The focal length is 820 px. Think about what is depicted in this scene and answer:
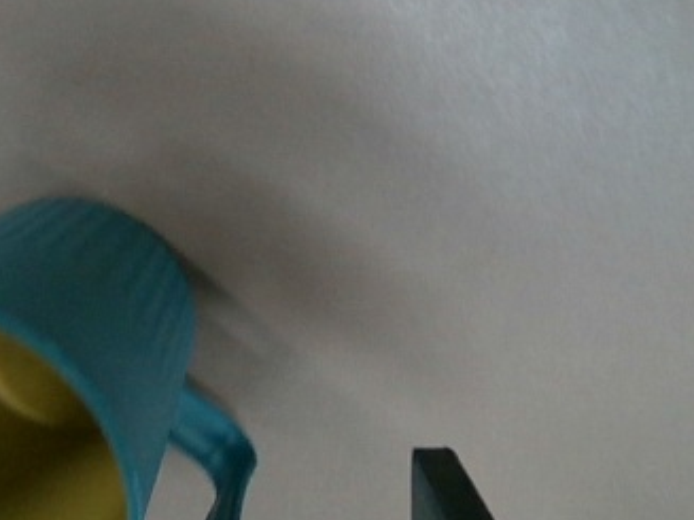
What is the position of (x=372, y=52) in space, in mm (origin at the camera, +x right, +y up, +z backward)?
(7, 55, -217)

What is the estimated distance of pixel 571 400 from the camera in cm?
24.8

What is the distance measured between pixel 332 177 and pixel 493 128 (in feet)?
0.147

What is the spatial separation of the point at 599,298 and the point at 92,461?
14.7 cm

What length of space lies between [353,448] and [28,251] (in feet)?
0.381

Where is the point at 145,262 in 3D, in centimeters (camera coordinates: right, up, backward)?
(-5.3, -0.1, -21.4)

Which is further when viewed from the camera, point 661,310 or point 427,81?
point 661,310

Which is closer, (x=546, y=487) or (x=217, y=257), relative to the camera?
(x=217, y=257)

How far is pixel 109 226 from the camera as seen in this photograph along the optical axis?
0.214 m

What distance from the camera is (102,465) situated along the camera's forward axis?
22.4 cm

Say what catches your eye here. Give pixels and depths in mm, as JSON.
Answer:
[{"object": "small handle", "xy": [215, 499], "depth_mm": 253}, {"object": "cup", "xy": [73, 293], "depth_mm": 174}]

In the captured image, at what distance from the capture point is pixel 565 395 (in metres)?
0.248

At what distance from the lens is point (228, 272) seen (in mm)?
235

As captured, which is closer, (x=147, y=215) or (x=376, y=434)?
(x=147, y=215)

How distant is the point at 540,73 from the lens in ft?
0.724

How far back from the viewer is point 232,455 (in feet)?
0.814

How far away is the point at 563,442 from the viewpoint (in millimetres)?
252

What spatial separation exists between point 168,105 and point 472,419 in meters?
0.125
